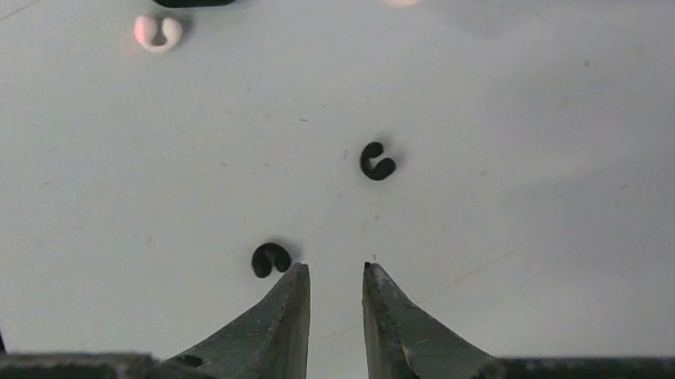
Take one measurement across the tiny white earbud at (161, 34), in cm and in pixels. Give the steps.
Actual size: about 2.8 cm
Edges: (134, 33), (179, 35)
Size in the image = sqrt((179 - 134)^2 + (35 - 33)^2) = 45 px
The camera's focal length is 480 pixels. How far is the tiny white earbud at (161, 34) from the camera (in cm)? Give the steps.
Depth = focal length * actual size / size in the image = 480 * 2.8 / 45 = 29.9 cm
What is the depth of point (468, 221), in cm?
36.0
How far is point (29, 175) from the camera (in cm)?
29.7
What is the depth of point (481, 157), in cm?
36.2
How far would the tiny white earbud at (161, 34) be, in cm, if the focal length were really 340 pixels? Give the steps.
Depth = focal length * actual size / size in the image = 340 * 2.8 / 45 = 21.2 cm
